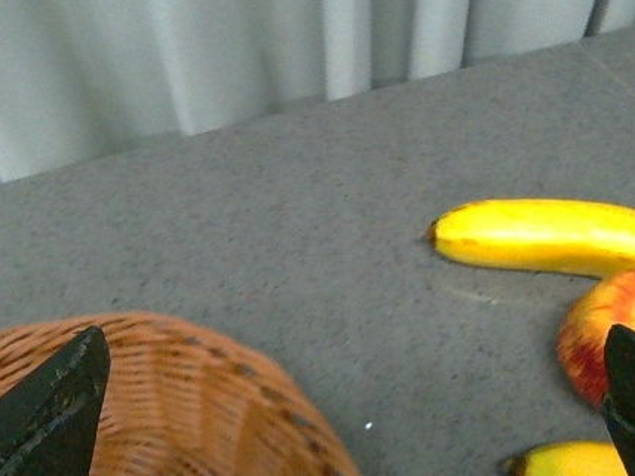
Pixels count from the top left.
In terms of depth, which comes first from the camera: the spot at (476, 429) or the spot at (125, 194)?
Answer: the spot at (476, 429)
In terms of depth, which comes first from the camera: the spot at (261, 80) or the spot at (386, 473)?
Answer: the spot at (386, 473)
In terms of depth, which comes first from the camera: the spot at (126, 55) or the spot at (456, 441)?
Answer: the spot at (456, 441)
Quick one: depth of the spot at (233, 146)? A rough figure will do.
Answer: roughly 45 cm
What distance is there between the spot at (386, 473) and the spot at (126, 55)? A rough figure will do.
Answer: roughly 32 cm
